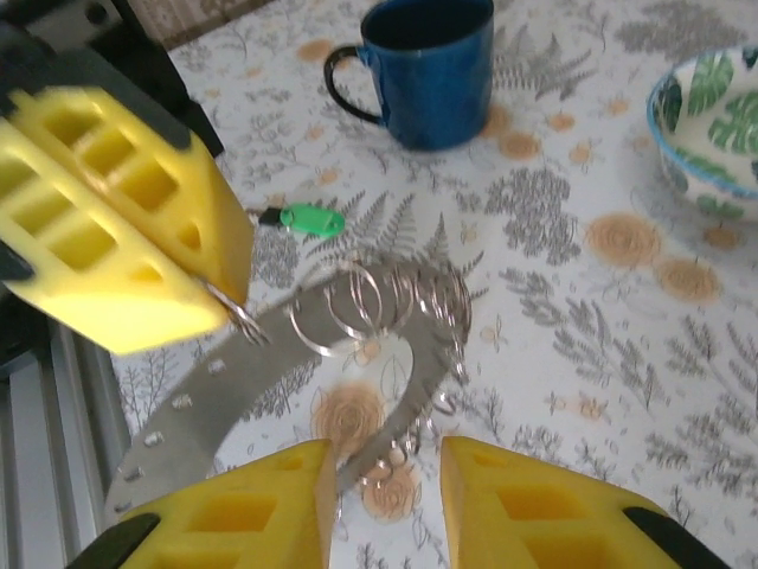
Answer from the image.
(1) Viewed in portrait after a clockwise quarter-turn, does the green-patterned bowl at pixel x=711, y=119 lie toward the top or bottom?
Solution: bottom
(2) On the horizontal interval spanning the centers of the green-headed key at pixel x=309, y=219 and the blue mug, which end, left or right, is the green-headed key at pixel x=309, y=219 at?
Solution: left
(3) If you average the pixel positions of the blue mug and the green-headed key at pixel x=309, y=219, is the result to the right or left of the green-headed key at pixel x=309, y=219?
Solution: right
